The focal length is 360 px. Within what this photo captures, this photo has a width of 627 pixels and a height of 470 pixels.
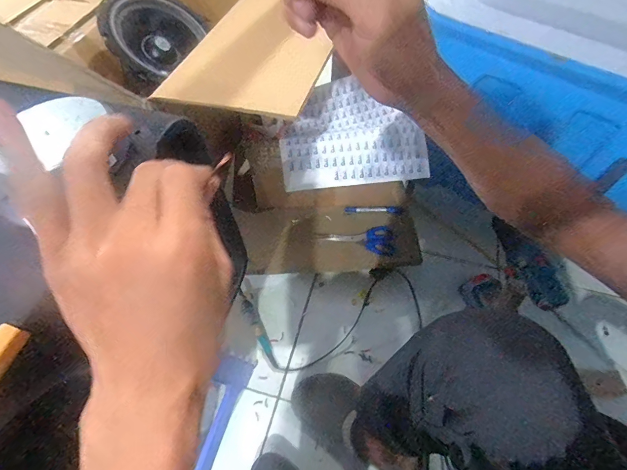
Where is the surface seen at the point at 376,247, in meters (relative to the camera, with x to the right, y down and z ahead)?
(0.133, 0.027, 0.766)

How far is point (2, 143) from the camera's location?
0.487ft

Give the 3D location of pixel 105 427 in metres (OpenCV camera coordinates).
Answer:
(-0.098, 0.090, 0.171)

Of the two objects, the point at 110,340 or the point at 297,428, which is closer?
the point at 110,340

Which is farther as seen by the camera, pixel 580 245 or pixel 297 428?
pixel 297 428

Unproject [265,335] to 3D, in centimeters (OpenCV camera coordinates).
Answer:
(-9.8, 20.4, 73.9)

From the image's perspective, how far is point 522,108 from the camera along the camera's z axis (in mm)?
568

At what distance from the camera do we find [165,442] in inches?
6.70

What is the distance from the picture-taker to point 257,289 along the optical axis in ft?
2.62

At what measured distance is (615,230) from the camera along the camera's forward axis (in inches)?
12.89

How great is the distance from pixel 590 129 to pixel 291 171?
460 millimetres

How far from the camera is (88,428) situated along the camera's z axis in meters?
0.17

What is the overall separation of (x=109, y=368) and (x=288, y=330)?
1.966 ft

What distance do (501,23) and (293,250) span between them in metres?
0.51

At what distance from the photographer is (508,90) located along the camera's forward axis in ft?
1.83

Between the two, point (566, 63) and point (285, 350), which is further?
point (285, 350)

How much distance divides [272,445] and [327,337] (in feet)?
0.71

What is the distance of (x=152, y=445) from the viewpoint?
0.558 ft

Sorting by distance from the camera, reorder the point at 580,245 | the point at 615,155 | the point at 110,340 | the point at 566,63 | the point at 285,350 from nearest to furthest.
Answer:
1. the point at 110,340
2. the point at 580,245
3. the point at 566,63
4. the point at 615,155
5. the point at 285,350

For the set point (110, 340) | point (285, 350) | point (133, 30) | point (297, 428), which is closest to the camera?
point (110, 340)

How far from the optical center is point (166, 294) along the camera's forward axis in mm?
155

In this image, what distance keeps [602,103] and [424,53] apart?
431 mm

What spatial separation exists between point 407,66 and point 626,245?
26.7 centimetres
